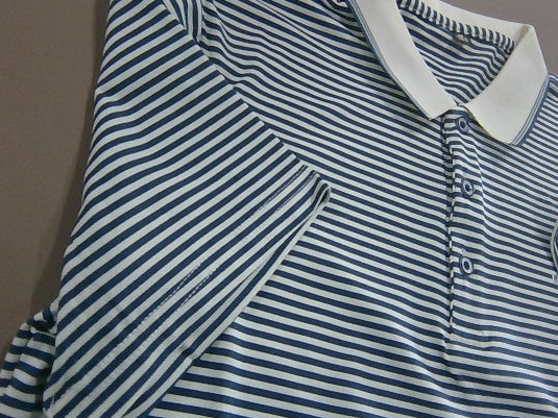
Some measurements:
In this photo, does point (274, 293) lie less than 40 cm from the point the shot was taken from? yes
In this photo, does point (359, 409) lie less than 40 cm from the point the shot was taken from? yes
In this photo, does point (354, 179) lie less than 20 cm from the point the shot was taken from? no
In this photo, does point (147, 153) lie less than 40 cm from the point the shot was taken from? yes
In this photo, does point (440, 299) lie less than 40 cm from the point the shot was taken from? yes
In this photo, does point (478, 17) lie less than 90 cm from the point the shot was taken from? yes
